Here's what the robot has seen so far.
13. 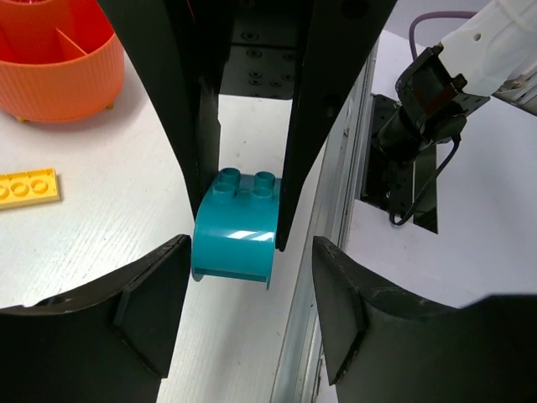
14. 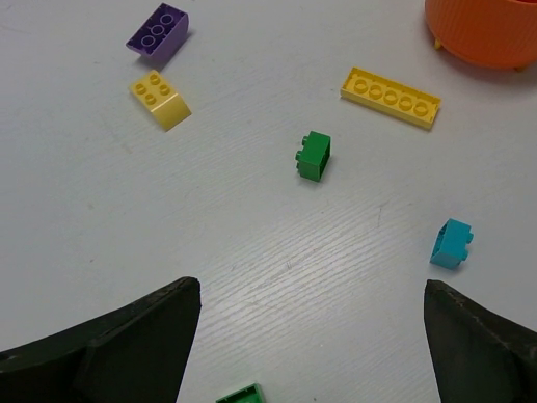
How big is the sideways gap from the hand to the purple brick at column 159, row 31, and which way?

Looks like 0.167 m to the left.

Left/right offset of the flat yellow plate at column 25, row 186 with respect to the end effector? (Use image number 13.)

Looks like 0.219 m to the left.

